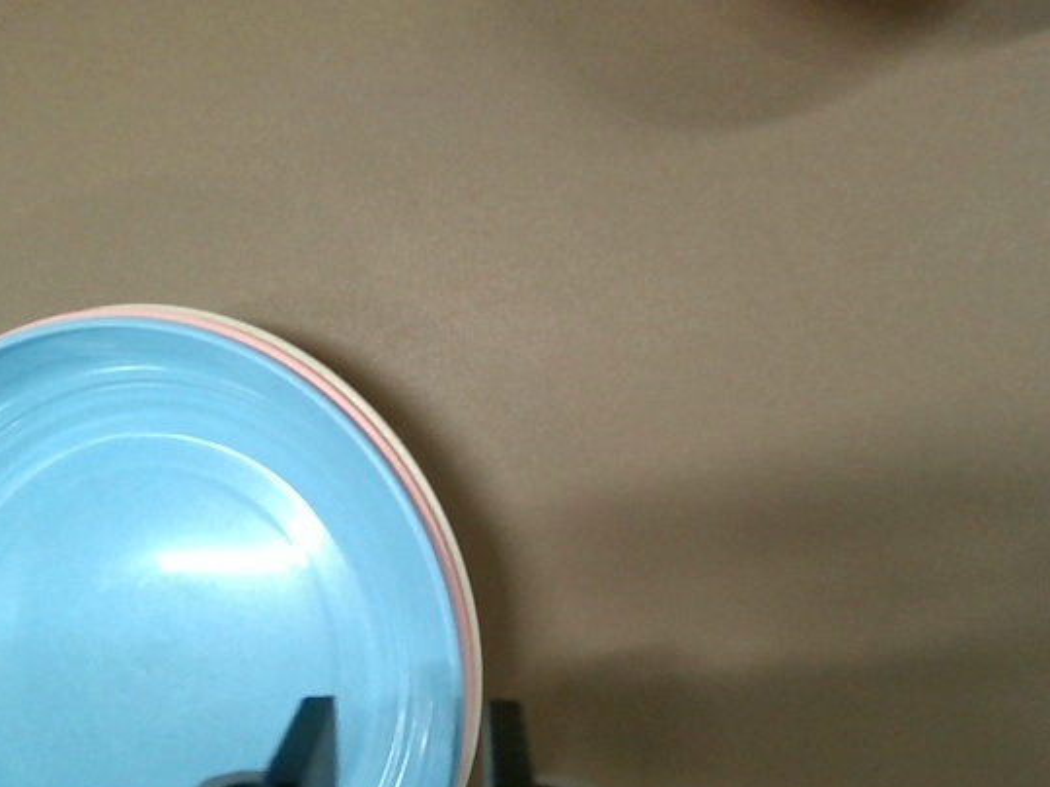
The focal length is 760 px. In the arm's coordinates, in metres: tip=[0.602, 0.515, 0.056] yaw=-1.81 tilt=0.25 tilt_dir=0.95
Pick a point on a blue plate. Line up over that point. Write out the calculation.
Blue plate: pixel (121, 540)
Going straight down, the gripper lands at: (449, 697)
Error right in the image ~ -0.105 m
Error up in the image ~ 0.038 m
Image right, in the arm's axes = (cos(yaw), sin(yaw)) = (cos(-1.81), sin(-1.81)) = (-0.237, -0.972)
Image up, in the arm's axes = (-sin(yaw), cos(yaw)) = (0.972, -0.237)
Move = error right * image right + error up * image up = -0.105 * (-0.237, -0.972) + 0.038 * (0.972, -0.237) = (0.062, 0.093) m
New position = tip + move = (0.602, 0.515) + (0.062, 0.093) = (0.664, 0.608) m
Length of the move = sqrt(0.062**2 + 0.093**2) = 0.112 m
Lined up before moving (within 0.02 m)? 0.112 >= 0.02, so no
